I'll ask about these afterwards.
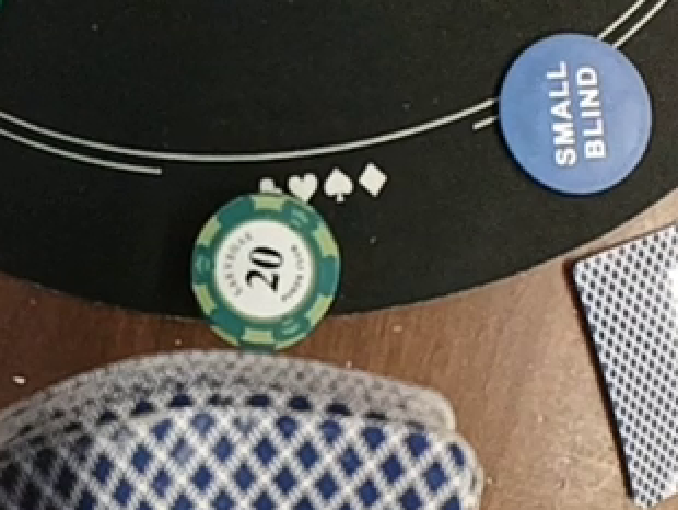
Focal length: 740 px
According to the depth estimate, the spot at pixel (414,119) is 22 cm from the camera.
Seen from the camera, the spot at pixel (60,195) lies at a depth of 23 cm.
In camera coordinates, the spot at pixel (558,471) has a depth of 23 cm.
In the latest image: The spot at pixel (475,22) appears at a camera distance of 22 cm.
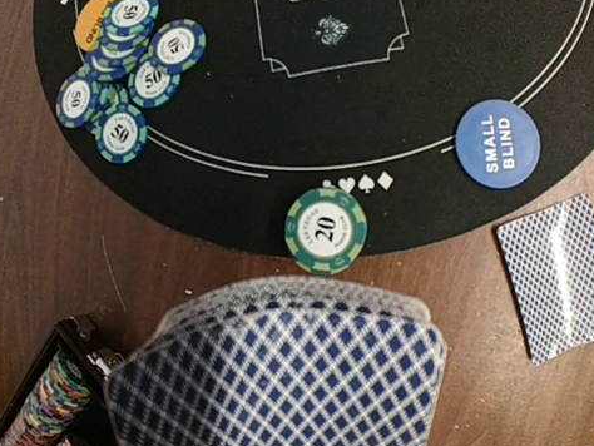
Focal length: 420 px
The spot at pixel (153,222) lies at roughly 26 cm from the camera.
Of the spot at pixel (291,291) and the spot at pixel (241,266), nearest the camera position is the spot at pixel (291,291).
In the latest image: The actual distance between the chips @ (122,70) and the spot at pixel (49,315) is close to 20 cm.
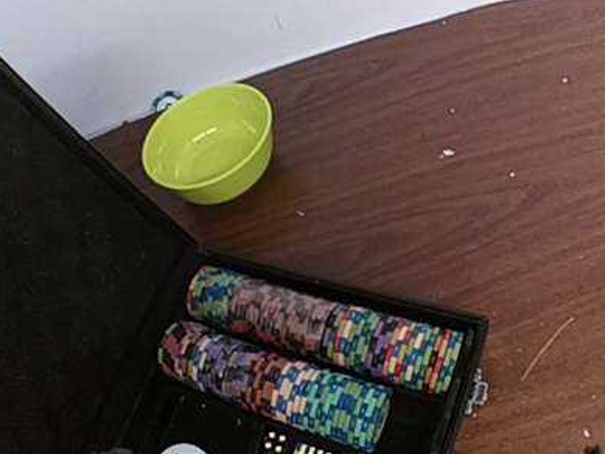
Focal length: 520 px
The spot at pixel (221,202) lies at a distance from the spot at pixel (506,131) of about 24 cm.
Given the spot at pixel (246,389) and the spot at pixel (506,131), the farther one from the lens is the spot at pixel (506,131).
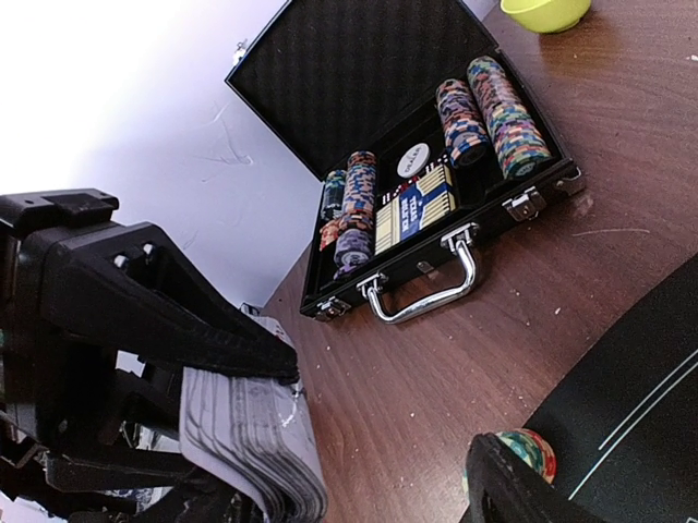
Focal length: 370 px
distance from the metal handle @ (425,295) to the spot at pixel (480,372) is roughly 9 cm
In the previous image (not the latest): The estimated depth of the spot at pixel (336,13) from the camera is 49 cm.
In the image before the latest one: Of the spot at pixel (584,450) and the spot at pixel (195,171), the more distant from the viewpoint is the spot at pixel (195,171).
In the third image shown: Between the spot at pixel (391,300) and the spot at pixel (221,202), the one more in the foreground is the spot at pixel (391,300).
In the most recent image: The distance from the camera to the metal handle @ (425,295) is 30 cm.
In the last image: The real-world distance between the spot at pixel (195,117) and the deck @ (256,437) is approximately 51 cm.
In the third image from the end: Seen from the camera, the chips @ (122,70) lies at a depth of 25 cm.
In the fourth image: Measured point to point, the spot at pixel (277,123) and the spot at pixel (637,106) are 43 cm apart.
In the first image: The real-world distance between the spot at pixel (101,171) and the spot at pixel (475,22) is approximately 13 cm.
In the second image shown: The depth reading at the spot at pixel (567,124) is 20 cm.
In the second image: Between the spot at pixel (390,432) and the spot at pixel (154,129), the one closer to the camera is the spot at pixel (390,432).
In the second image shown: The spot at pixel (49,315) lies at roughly 29 cm from the camera.
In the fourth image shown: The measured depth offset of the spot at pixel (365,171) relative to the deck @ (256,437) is 35 cm.
